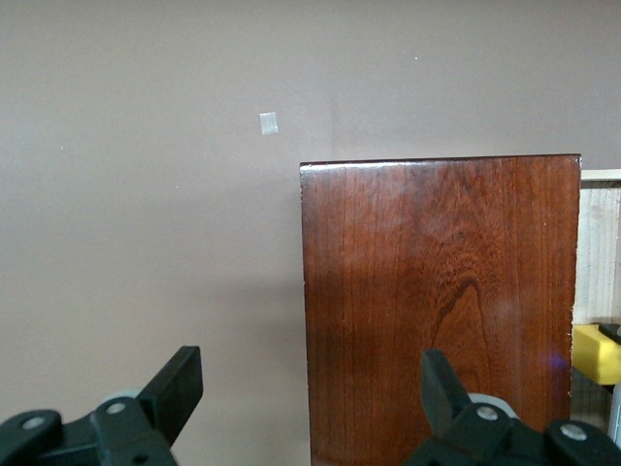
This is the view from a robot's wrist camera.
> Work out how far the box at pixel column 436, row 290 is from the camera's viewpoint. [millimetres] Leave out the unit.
356
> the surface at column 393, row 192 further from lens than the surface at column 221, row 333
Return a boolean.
False
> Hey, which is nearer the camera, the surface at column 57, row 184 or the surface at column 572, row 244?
surface at column 572, row 244
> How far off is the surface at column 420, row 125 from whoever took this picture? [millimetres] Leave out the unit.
541
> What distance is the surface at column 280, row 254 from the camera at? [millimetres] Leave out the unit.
570
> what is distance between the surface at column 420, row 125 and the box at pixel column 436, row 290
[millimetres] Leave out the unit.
283
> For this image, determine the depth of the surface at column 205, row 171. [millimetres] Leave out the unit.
560
